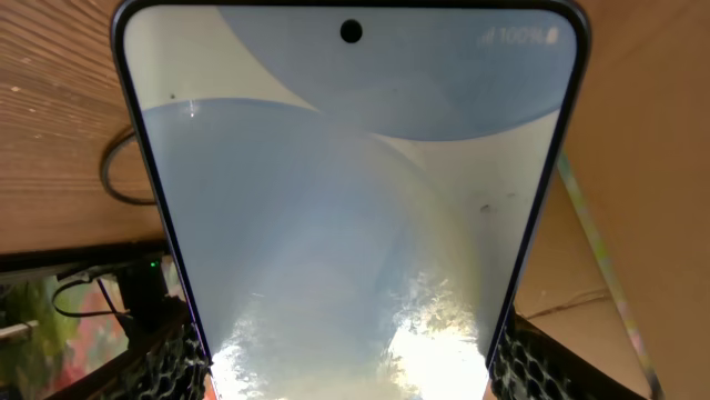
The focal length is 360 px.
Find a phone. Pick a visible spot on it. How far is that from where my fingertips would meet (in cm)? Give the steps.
Where the fingertips would meet: at (352, 328), depth ~ 9.5 cm
Phone: at (351, 122), depth ~ 6.3 cm
Ahead = object depth - fingertip depth = 6.3 - 9.5 = -3.2 cm
Right of the fingertips ~ 0.0 cm
Down from the fingertips ~ -4.7 cm
Distance = sqrt(ahead**2 + right**2 + down**2) = sqrt((-3.2)**2 + 0.0**2 + (-4.7)**2) = 5.7 cm
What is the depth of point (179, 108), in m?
0.062
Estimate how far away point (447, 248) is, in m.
0.075
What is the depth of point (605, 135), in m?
0.649
